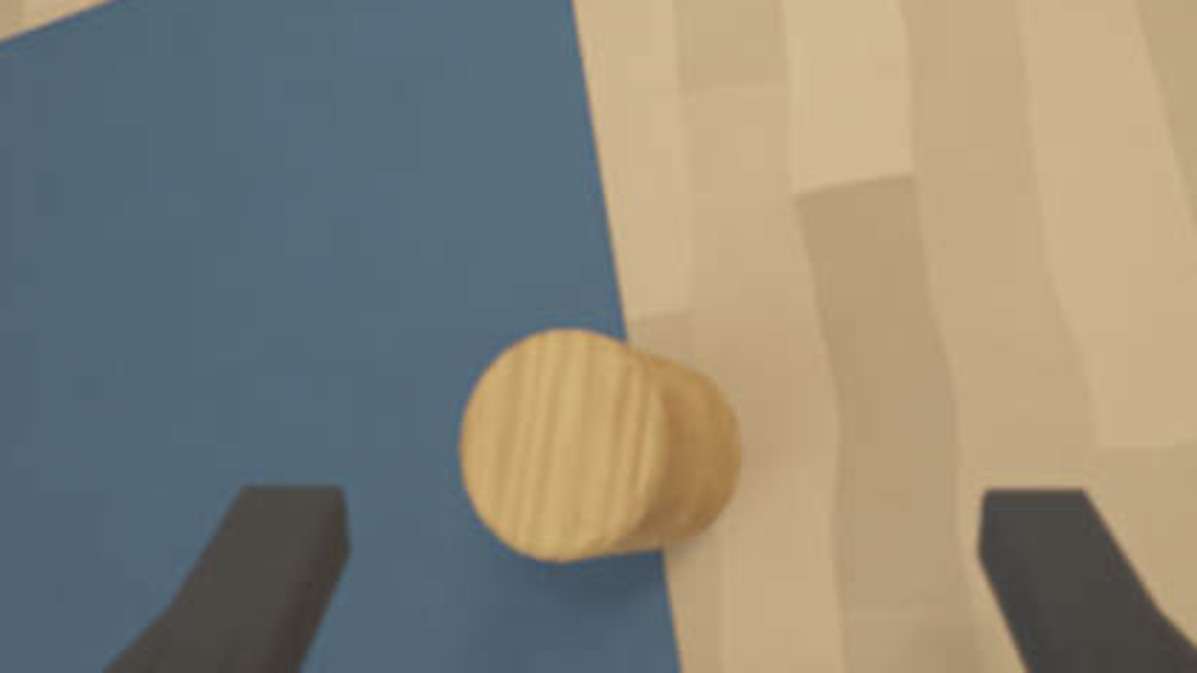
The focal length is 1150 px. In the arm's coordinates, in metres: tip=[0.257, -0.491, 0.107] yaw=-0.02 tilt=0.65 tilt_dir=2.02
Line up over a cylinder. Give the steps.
Cylinder: pixel (597, 449)
Spot straight below the gripper: (832, 510)
Error right in the image ≈ -0.023 m
Error up in the image ≈ 0.008 m
Image right, in the arm's axes = (cos(yaw), sin(yaw)) = (cos(-0.02), sin(-0.02)) = (1.000, -0.020)
Image up, in the arm's axes = (-sin(yaw), cos(yaw)) = (0.020, 1.000)
Move = error right · image right + error up · image up = -0.023 · (1.000, -0.020) + 0.008 · (0.020, 1.000) = (-0.023, 0.008) m
New position = tip + move = (0.257, -0.491) + (-0.023, 0.008) = (0.234, -0.483) m
Distance to move = √((-0.023)² + 0.008²) = 0.024 m
Lined up before moving (within 0.02 m)? 0.024 ≥ 0.02, so no
